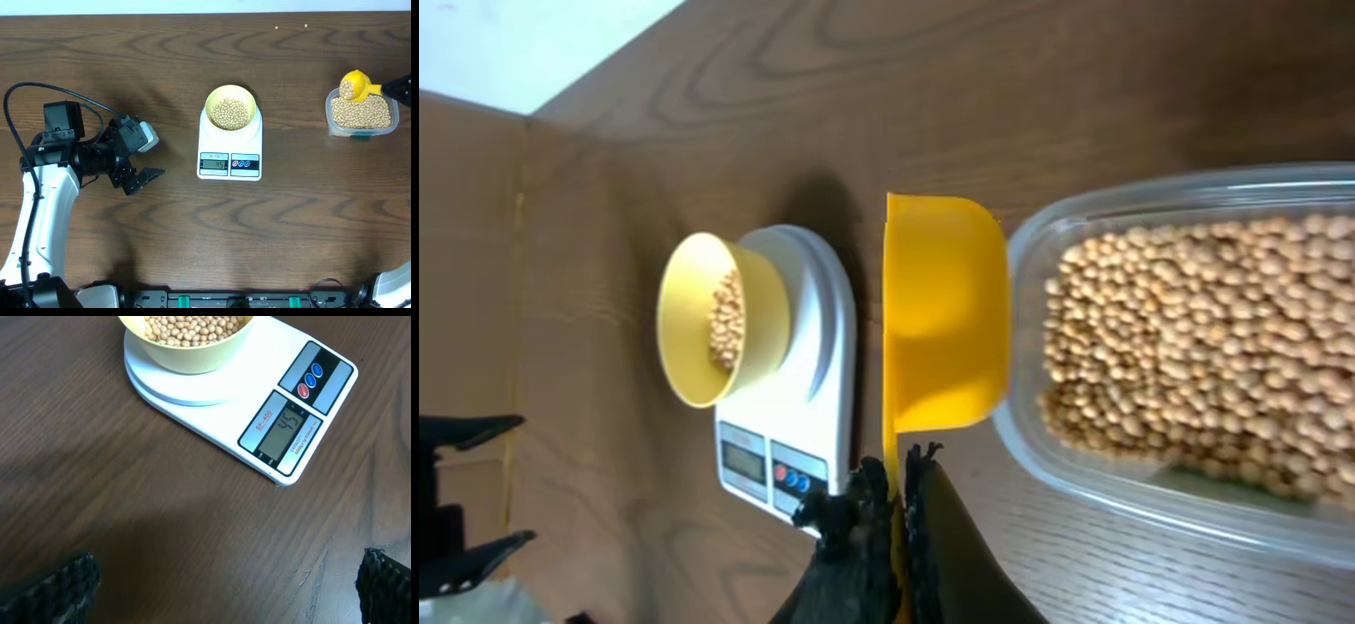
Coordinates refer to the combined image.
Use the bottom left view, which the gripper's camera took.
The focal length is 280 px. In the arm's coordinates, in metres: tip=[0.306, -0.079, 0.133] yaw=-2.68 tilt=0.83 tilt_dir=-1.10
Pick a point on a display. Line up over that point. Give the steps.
Display: at (285, 424)
Where the gripper would land: (230, 575)
Error right in the image ≈ 0.048 m
Error up in the image ≈ 0.128 m
Image right, in the arm's axes = (cos(yaw), sin(yaw)) = (cos(-2.68), sin(-2.68)) = (-0.895, -0.445)
Image up, in the arm's axes = (-sin(yaw), cos(yaw)) = (0.445, -0.895)
Move = error right × image right + error up × image up = 0.048 × (-0.895, -0.445) + 0.128 × (0.445, -0.895) = (0.014, -0.136) m
New position = tip + move = (0.306, -0.079) + (0.014, -0.136) = (0.320, -0.215) m
Length of the move = √(0.014² + (-0.136)²) = 0.137 m
Lined up before moving (within 0.02 m)? 0.137 ≥ 0.02, so no
